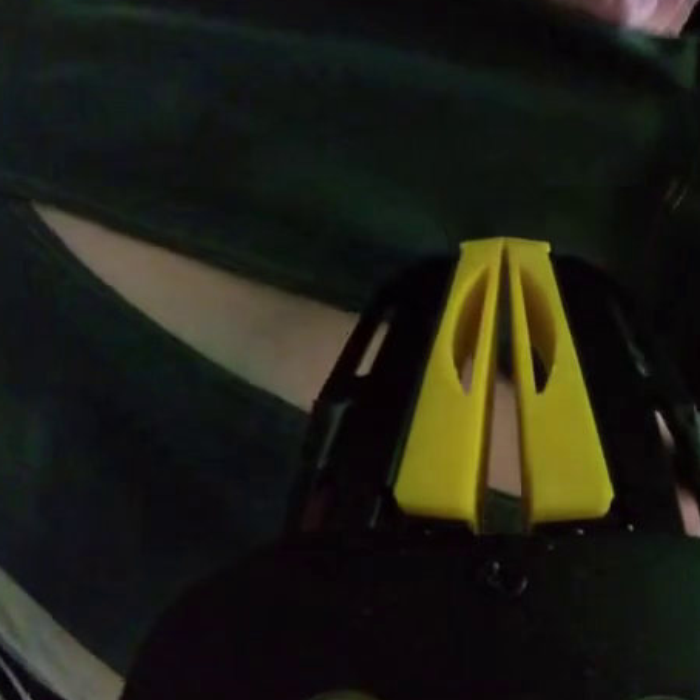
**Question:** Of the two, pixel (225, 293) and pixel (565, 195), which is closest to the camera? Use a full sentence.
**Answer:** Checking pixel (225, 293) against pixel (565, 195), the one with less depth is pixel (565, 195).

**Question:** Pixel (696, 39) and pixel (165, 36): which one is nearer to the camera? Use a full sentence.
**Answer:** In the depth comparison of pixel (696, 39) and pixel (165, 36), the closer one is pixel (696, 39).

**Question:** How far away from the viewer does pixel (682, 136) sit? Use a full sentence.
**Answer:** In camera coordinates, pixel (682, 136) has a depth of 176 mm.

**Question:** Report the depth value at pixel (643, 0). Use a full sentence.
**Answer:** Measured from the camera, pixel (643, 0) is 174 mm away.

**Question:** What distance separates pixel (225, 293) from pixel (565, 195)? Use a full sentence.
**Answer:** The straight-line distance between pixel (225, 293) and pixel (565, 195) is 212 mm.

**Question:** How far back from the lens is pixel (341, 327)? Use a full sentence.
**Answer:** Looking through the camera, pixel (341, 327) is about 260 mm away.

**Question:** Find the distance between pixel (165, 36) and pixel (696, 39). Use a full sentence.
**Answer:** From pixel (165, 36) to pixel (696, 39) it is 363 mm.

